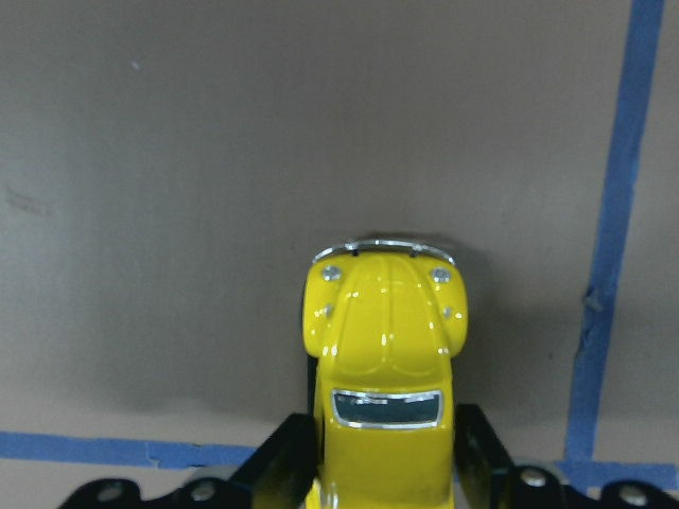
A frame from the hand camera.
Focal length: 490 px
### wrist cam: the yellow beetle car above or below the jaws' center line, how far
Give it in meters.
0.046 m up

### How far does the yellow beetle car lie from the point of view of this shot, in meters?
0.141 m

